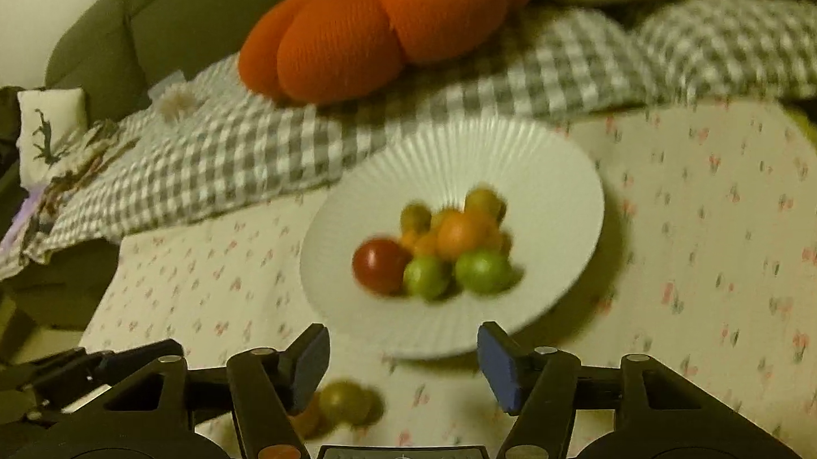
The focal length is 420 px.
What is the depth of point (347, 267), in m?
0.300
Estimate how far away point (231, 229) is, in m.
0.446
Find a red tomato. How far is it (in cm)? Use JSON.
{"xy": [380, 262], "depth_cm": 26.2}
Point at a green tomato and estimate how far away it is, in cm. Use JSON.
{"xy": [427, 275], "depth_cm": 24.9}
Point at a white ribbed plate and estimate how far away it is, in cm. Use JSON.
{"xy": [549, 185], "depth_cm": 28.0}
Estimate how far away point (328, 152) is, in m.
0.411
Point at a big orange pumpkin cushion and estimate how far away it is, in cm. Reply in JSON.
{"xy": [336, 42], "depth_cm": 35.3}
